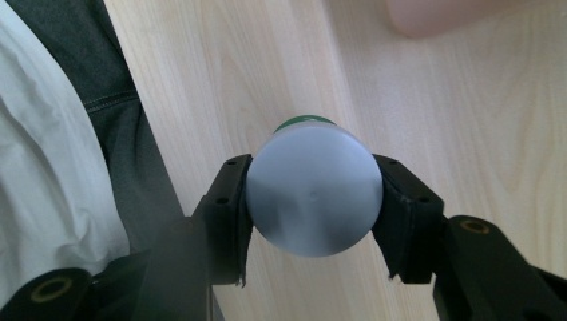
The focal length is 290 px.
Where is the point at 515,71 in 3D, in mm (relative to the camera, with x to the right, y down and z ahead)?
(149, -57, 184)

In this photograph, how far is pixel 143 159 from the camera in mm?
298

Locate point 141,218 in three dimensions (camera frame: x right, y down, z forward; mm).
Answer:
(-149, 61, 303)

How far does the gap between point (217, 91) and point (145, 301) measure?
0.176 m

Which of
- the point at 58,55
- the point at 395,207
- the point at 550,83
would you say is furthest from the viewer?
the point at 58,55

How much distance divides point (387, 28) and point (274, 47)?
0.074 metres

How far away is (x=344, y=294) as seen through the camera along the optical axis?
0.782 ft

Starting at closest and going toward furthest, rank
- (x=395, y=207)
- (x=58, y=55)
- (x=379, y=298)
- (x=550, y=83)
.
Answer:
(x=395, y=207)
(x=550, y=83)
(x=379, y=298)
(x=58, y=55)

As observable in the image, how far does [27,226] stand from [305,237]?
1.040ft

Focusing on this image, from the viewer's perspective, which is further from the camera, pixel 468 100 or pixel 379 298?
pixel 379 298

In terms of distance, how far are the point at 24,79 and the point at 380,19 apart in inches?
12.41

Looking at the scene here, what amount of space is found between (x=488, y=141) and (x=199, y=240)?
209 millimetres

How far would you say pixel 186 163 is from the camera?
22.2 cm

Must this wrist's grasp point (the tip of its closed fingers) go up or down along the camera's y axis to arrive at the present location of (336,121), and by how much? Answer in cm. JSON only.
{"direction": "up", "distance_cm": 3.4}

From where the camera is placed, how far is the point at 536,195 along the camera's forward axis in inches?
7.96

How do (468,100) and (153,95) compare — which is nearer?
(468,100)

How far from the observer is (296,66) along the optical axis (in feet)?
0.647

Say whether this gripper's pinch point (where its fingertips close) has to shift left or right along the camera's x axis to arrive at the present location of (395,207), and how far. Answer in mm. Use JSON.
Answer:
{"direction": "right", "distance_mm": 21}

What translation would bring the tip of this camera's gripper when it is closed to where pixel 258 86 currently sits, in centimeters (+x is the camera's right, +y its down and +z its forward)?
(-2.6, -5.8, 9.0)

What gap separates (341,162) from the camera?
8.1 cm

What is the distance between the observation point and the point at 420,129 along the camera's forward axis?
199 millimetres

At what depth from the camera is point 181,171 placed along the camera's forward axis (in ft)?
0.734

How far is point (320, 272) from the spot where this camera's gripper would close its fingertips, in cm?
15.1

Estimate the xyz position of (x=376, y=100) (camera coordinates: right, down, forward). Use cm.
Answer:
(6.4, -4.0, 19.8)

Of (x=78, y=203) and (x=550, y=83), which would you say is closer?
(x=550, y=83)

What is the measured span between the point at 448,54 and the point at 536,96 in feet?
0.209

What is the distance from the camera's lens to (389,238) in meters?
0.081
